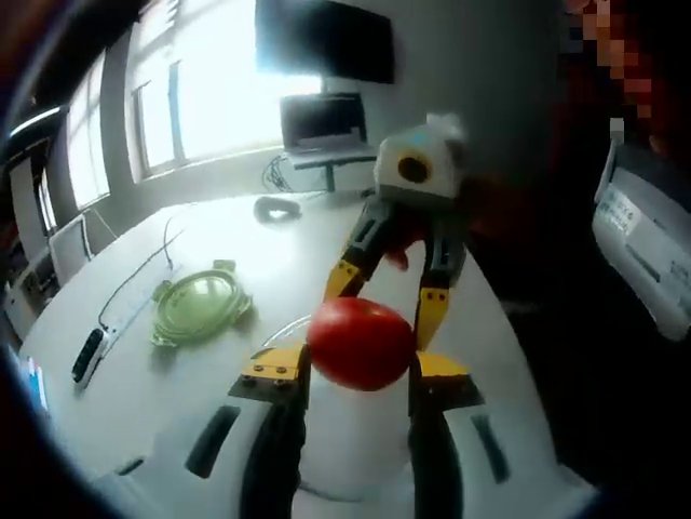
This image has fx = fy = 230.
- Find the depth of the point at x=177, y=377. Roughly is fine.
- 17 centimetres
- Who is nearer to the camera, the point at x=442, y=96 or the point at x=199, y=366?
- the point at x=199, y=366
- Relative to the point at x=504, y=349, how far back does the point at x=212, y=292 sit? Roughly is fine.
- 11 centimetres
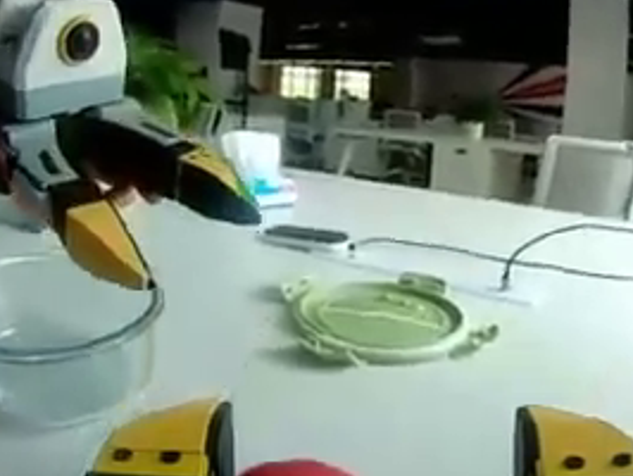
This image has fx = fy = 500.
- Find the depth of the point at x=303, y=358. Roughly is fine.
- 39 centimetres
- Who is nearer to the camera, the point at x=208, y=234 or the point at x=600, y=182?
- the point at x=208, y=234
